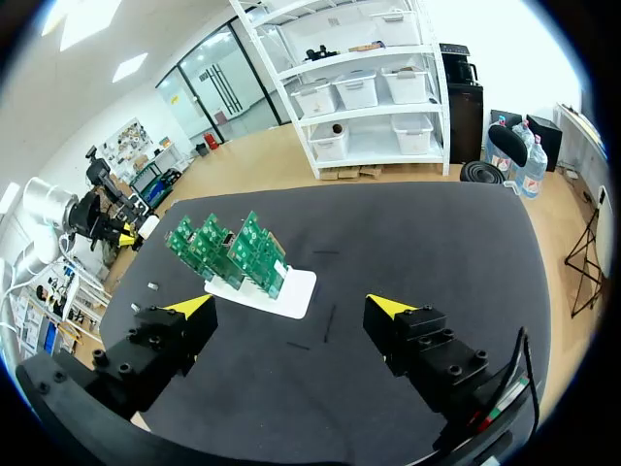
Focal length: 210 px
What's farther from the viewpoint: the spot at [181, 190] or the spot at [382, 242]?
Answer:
The spot at [181, 190].
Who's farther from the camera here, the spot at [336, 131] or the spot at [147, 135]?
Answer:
The spot at [147, 135].
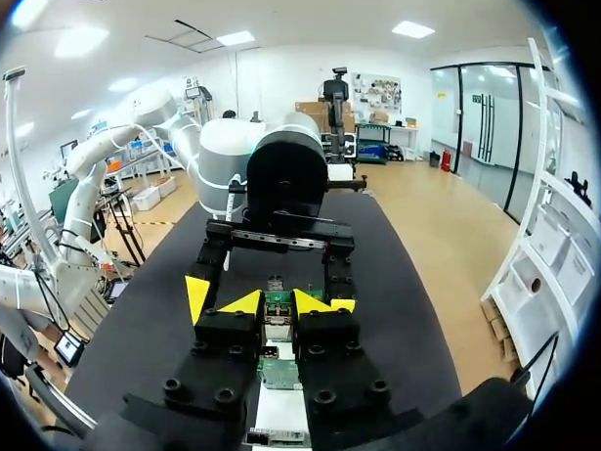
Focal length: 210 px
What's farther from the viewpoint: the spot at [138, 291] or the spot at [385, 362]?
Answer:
The spot at [138, 291].
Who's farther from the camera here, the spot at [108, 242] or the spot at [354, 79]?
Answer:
The spot at [354, 79].
